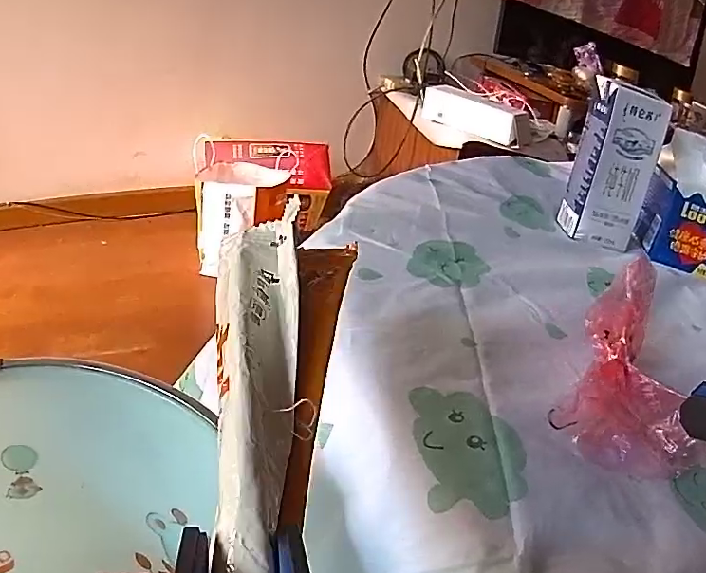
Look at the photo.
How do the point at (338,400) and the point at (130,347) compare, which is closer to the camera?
the point at (338,400)
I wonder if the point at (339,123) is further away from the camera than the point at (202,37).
yes
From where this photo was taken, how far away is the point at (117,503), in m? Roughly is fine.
0.3 m
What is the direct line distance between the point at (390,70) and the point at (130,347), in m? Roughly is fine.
1.1 m
